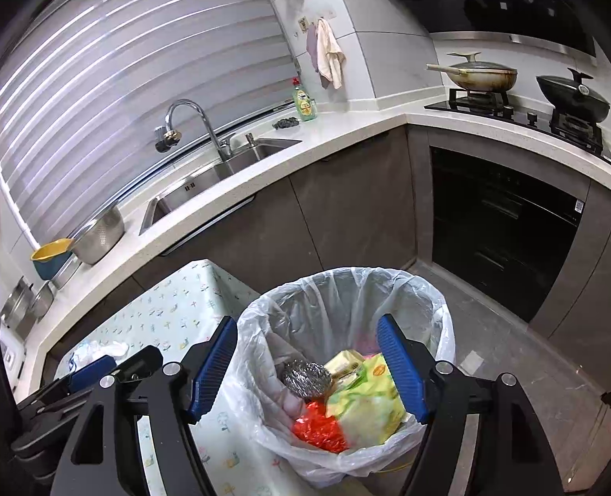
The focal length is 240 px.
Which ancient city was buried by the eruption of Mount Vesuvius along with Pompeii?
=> Herculaneum
Camera distance of pixel (285, 107)? Tell me briefly.
=> 44.3 in from the camera.
how much further is the oven at (502, 227) than the steel wool scourer at (308, 377) from the cam
Tell me briefly.
=> About 13.1 in.
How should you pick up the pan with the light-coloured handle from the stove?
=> I should grip it firmly by its long handle and keep it level so the lid doesn't slide off.
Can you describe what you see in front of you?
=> I see a kitchen with a curved white counter, dark cabinets, a sink, a gas stove and an oven, with an open plastic-lined bin holding some items between my gripper's fingers.
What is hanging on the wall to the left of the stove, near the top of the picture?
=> Two cloths are hanging there, one pale peach and one greyish purple.
Compute the depth of the yellow-green packet at (368, 403) in camera coordinates. Tell me briefly.
=> That's 9.2 in.
